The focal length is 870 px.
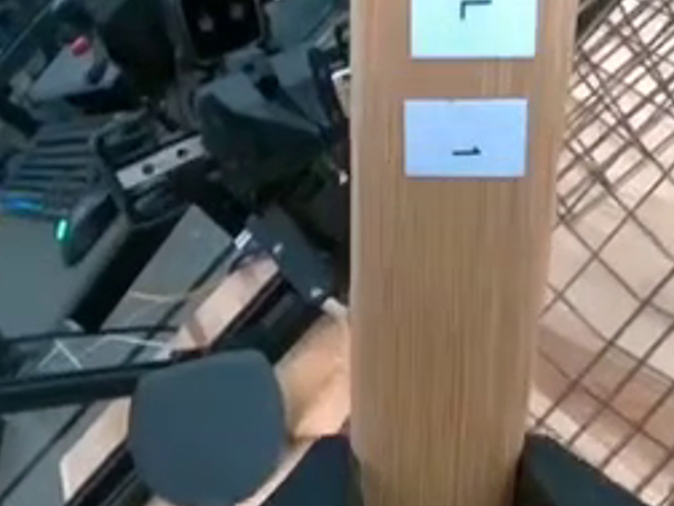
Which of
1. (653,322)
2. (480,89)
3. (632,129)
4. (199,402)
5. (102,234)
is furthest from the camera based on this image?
(102,234)

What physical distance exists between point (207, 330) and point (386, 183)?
2.371 ft

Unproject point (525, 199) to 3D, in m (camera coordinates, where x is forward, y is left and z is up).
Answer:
(0.088, -0.019, 0.005)

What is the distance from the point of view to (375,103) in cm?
8.6

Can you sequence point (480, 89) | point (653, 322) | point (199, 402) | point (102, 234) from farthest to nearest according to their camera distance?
point (102, 234)
point (199, 402)
point (653, 322)
point (480, 89)

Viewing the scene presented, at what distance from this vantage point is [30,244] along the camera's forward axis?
1172 mm

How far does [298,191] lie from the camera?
2.164 feet

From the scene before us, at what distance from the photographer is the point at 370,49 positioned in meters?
0.09

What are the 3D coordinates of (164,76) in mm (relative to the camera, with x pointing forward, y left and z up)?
(535, 104, 105)

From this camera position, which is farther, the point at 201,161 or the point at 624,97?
the point at 624,97

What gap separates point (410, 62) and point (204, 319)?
0.75m

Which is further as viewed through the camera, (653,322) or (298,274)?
(298,274)

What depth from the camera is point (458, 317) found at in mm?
92

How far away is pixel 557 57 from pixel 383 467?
0.05 m

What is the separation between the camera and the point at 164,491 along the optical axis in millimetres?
613

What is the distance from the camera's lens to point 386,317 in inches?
3.64

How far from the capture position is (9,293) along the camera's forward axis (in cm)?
110.7

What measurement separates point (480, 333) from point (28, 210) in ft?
4.06

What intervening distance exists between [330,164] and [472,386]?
0.56 m

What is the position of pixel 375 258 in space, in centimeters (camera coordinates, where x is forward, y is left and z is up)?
(9.1, -0.4, -0.1)

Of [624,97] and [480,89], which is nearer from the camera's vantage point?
[480,89]

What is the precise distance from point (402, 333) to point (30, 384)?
23.42 inches

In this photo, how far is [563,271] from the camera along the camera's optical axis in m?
0.52
